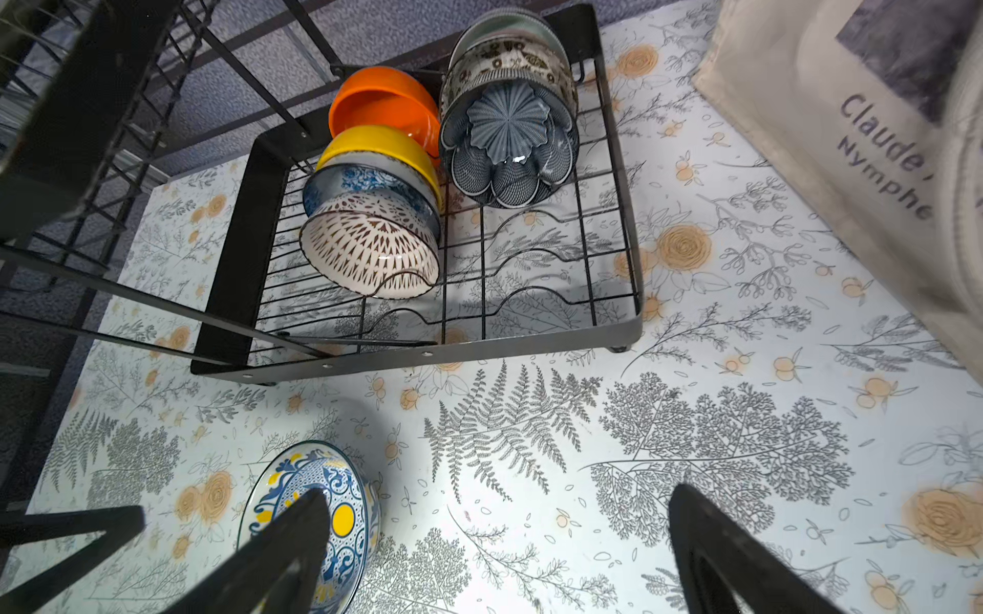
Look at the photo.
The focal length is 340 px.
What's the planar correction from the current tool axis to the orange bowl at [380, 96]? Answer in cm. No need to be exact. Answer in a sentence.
To line the gripper up with the orange bowl at [380, 96] in its own frame, it should move 11 centimeters left and 11 centimeters up.
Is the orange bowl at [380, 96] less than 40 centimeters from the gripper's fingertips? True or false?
true
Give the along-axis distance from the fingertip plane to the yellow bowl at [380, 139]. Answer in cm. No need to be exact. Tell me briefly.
Roughly 25 centimeters.
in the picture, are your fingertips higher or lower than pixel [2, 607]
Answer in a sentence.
The fingertips are higher in the picture.
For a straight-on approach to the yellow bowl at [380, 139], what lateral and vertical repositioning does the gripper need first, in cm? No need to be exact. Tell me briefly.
10 centimeters left and 8 centimeters up, then it's aligned.
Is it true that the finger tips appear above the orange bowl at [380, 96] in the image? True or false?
False.
